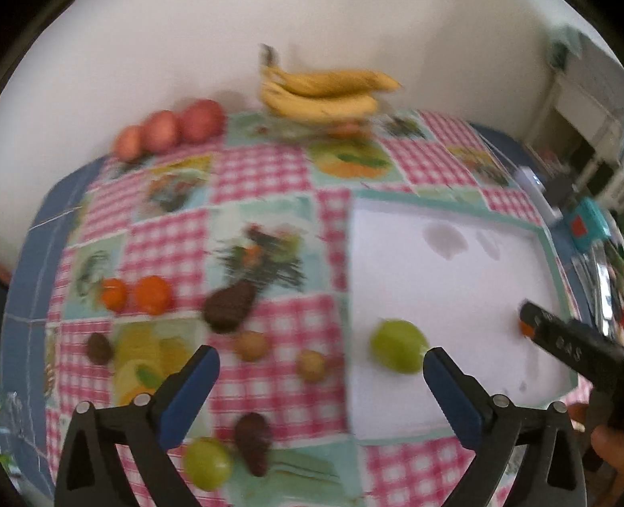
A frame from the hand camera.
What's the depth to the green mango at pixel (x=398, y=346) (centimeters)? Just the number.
16.0
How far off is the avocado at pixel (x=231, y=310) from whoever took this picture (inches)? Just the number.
7.3
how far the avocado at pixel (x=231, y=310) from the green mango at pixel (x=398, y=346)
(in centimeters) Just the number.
13.1
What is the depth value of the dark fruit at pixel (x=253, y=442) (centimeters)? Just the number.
13.1
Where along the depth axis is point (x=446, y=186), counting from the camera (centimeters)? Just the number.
29.0
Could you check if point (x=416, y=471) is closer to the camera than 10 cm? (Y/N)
N
